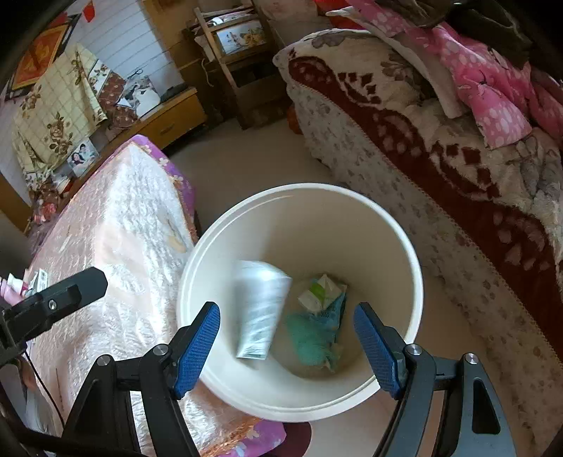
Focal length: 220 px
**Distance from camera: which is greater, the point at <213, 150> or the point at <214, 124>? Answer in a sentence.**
Out of the point at <213, 150> and the point at <214, 124>, the one further from the camera is the point at <214, 124>.

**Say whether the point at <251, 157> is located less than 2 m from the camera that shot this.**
yes

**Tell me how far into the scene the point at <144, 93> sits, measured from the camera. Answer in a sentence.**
The image puts the point at <144, 93> at a depth of 0.998 m.

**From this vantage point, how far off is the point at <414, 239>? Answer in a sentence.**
The scene depth at the point at <414, 239> is 0.440 m.

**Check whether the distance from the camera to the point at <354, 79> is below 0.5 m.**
yes

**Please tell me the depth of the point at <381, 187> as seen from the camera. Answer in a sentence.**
From the lens, the point at <381, 187> is about 0.454 m away.

